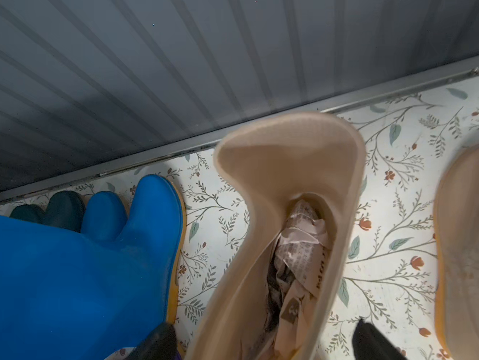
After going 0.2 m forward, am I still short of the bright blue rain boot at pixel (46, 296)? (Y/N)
N

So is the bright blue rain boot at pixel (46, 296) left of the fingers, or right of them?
Left

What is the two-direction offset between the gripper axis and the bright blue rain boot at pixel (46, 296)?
0.202 m left, 0.084 m down

